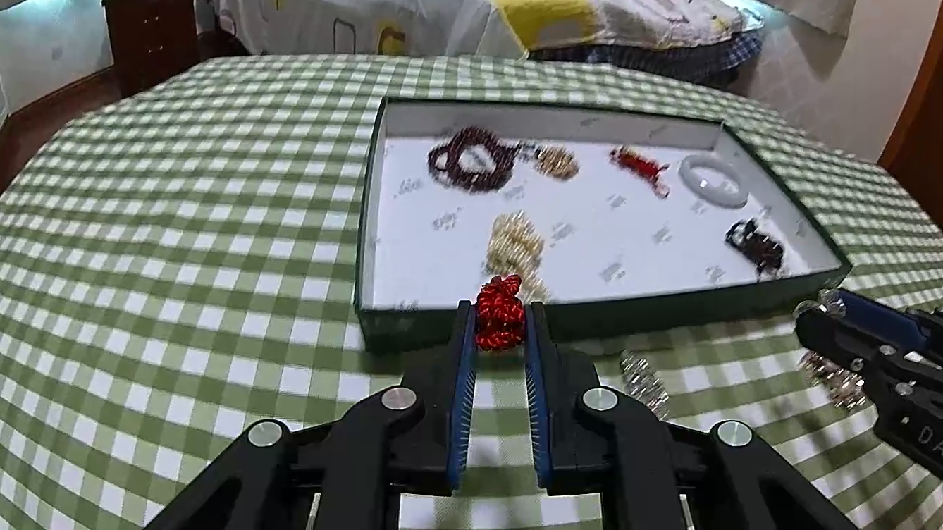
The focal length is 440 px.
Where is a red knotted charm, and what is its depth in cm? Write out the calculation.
Location: (499, 309)
Opposite edges: (500, 277), (500, 350)
Size in pixels = 350 - 277 = 73 px
Real size ≈ 2.0 cm
Distance = focal length · real size / size in pixels = 440 · 2.0 / 73 = 12.1 cm
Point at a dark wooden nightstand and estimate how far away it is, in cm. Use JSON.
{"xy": [154, 45], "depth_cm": 138.4}
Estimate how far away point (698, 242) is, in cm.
29.2
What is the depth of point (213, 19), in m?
1.725
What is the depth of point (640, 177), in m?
0.347
